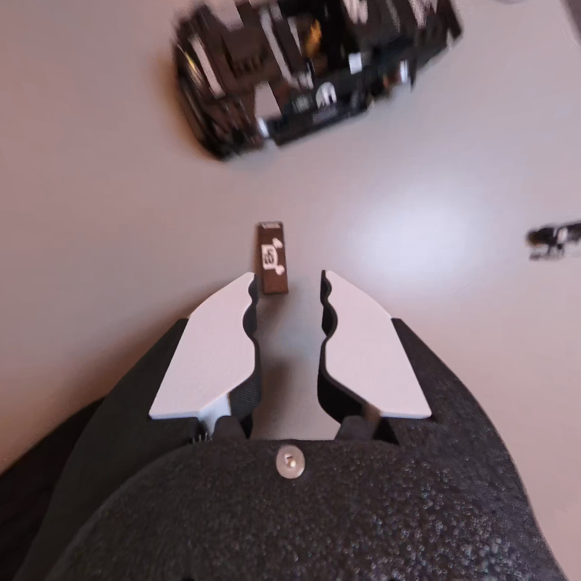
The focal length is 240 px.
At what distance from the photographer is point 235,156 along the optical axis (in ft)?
0.53

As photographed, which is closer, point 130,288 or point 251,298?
point 251,298

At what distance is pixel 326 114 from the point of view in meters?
0.16

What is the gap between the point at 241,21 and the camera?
134 mm

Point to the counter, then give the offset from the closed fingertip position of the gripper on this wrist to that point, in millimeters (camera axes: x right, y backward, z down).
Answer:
(94, 220), offset (-124, -10, -36)

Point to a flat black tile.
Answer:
[273, 258]

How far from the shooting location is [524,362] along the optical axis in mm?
184

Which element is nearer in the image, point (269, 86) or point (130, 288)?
point (269, 86)

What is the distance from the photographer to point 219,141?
0.481 feet

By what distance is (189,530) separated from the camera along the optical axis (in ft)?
0.14

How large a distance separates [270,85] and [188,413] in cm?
16.4

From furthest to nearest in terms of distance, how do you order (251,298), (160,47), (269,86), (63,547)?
(160,47)
(269,86)
(251,298)
(63,547)

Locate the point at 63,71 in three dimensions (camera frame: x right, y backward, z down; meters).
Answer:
(-0.141, -0.151, -0.135)

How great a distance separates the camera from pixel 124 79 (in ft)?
0.51

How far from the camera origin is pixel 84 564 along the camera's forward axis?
38 millimetres

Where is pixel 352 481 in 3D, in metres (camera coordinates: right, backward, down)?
(0.012, -0.047, 0.037)

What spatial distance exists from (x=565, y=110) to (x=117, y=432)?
0.33m

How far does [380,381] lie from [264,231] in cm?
12.2

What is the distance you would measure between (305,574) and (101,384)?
17.1 cm
